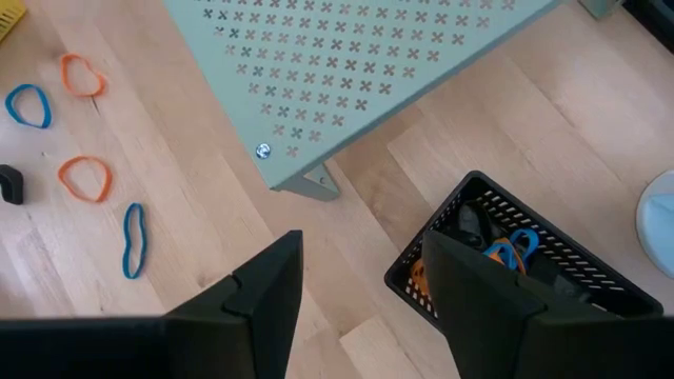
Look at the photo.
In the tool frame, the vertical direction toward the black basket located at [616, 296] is down.
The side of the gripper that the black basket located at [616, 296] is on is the right.
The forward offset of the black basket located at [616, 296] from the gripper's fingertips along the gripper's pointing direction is 0.111 m.
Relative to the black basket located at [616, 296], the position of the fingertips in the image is higher.
